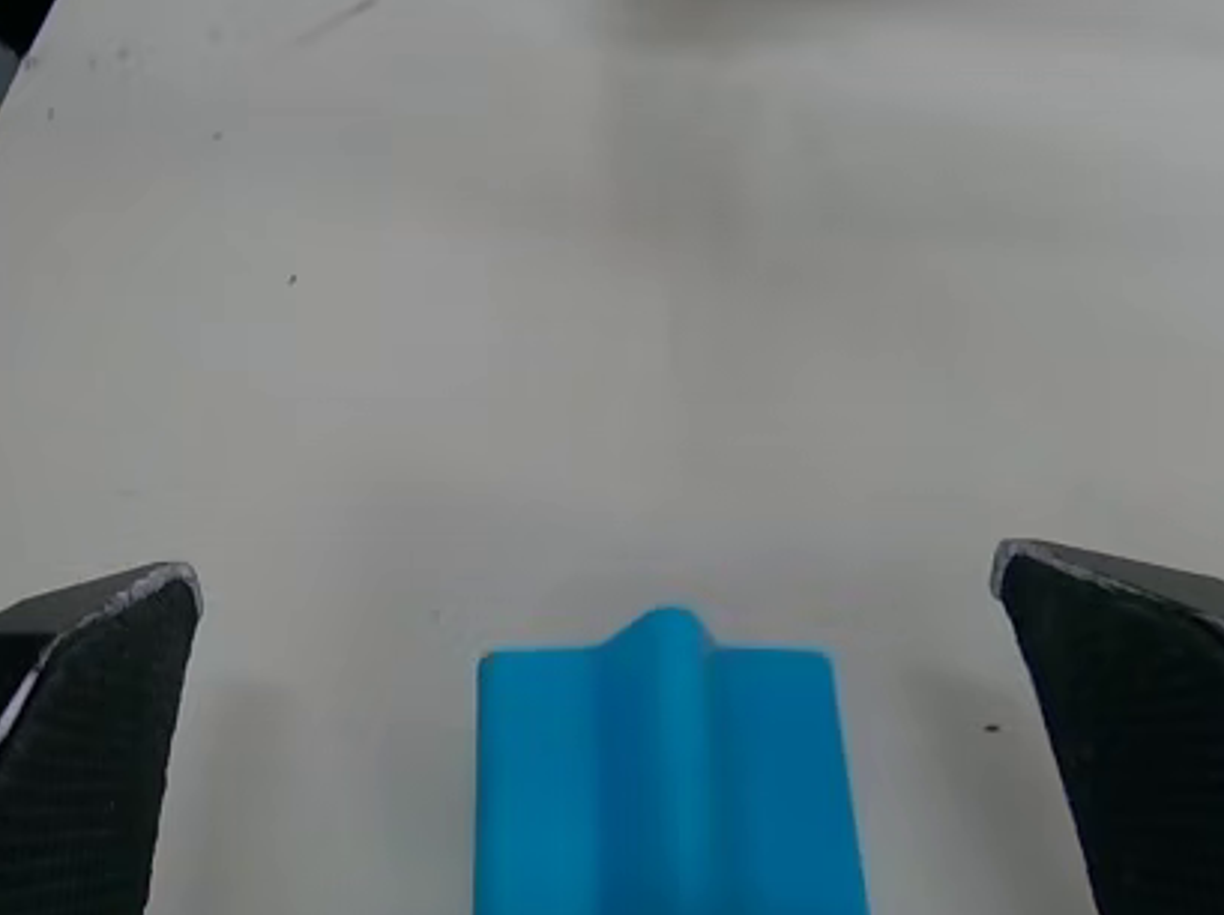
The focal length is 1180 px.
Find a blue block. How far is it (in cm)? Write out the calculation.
Position in the image: (662, 805)
Edges: (477, 805), (851, 805)
Apparent size = 851 - 477 = 374 px
True size ≈ 3.0 cm
Distance = focal length × true size / apparent size = 1180 × 3.0 / 374 = 9.5 cm
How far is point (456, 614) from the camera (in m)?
0.127
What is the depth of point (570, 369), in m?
0.143
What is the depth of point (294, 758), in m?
0.118
